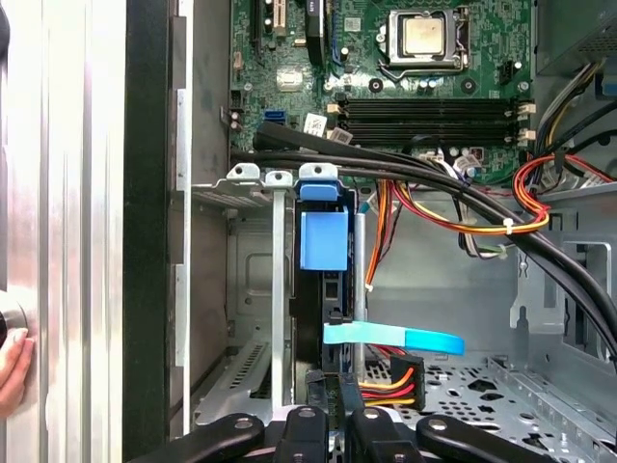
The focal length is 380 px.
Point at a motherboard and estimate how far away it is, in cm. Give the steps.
Pixel: (427, 77)
Endpoints: (231, 92), (531, 92)
Apparent size = 531 - 231 = 300 px
True size ≈ 24.6 cm
Depth = focal length * true size / apparent size = 380 * 24.6 / 300 = 31.2 cm
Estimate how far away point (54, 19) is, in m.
0.343
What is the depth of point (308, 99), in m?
0.316
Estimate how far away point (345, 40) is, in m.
0.315
